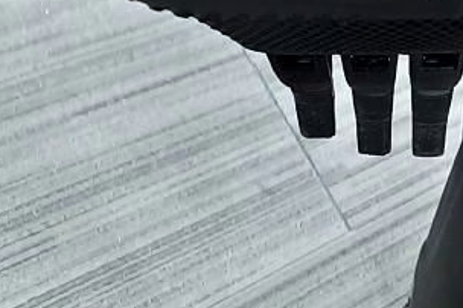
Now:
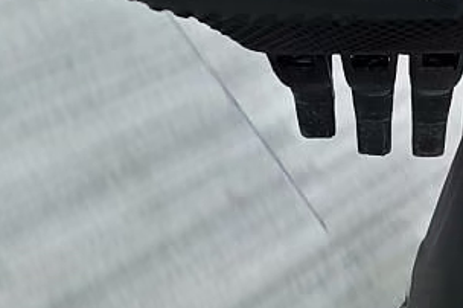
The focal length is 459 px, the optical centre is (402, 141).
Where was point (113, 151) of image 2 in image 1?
[160, 139]
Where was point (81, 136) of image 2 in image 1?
[133, 122]
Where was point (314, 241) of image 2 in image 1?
[336, 237]
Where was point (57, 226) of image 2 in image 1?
[104, 203]
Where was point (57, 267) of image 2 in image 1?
[100, 241]
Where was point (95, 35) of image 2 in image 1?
[153, 32]
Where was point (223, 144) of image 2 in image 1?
[259, 139]
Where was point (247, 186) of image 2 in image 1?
[278, 181]
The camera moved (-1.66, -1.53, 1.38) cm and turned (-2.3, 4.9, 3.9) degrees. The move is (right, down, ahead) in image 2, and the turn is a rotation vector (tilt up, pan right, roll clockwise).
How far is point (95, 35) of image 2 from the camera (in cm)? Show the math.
In image 1: (153, 32)
Lens distortion: small
Without the rotation = (153, 32) rotated by (2.3, -4.9, -3.9) degrees = (89, 26)
Disparity in y = 26 - 35 = -9 px, too small to triangulate
Estimated depth ~ 59.9 cm
